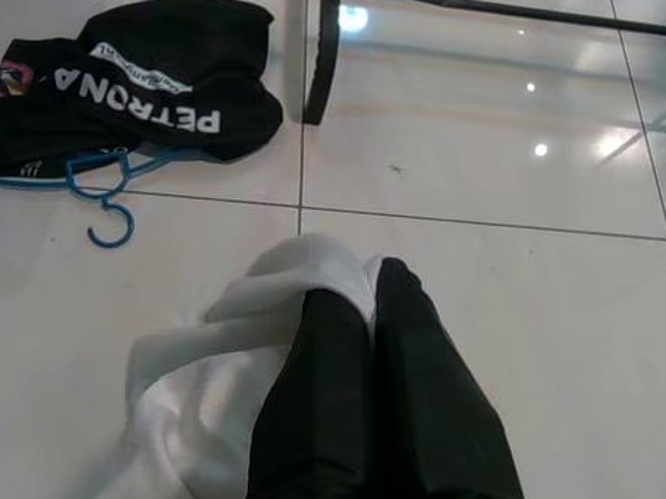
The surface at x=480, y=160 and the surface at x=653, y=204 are 281mm apart.
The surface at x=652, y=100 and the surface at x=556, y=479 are 628mm apart.
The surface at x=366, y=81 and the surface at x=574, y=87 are 349mm apart.
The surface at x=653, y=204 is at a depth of 898mm.
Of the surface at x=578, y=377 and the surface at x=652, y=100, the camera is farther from the surface at x=652, y=100.
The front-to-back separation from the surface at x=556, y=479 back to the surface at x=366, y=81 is 128mm.
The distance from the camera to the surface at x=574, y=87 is 938mm.
